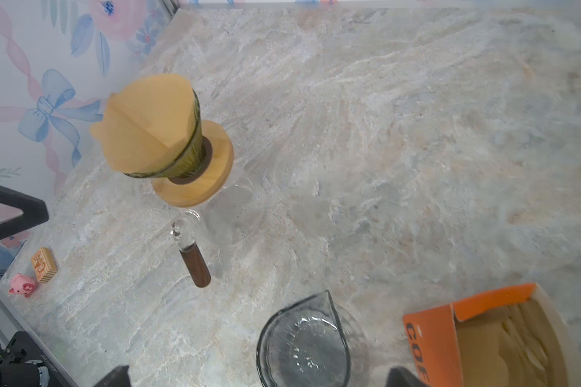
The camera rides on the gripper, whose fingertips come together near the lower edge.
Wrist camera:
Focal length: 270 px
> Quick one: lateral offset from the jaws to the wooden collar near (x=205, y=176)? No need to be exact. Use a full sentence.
Measured left/right from the fingertips, the wooden collar near (x=205, y=176) sits 5 centimetres left.
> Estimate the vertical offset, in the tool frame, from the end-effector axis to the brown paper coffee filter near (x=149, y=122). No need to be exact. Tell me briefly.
It's 5 centimetres up in the gripper's frame.
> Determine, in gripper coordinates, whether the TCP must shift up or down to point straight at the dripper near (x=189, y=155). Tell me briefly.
It's up in the gripper's frame.
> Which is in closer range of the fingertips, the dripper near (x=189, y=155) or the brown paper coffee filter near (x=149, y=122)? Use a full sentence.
Of the dripper near (x=189, y=155) and the brown paper coffee filter near (x=149, y=122), the one the claw is nearest to is the dripper.
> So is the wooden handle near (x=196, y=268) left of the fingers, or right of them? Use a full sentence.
With the gripper as reference, the wooden handle near (x=196, y=268) sits to the left.
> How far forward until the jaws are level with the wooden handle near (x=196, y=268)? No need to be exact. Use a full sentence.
The axial distance from the jaws to the wooden handle near (x=196, y=268) is 20 centimetres.
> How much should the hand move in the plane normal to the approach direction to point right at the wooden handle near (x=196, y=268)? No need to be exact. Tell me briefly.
The gripper should go 7 centimetres left and 9 centimetres down.
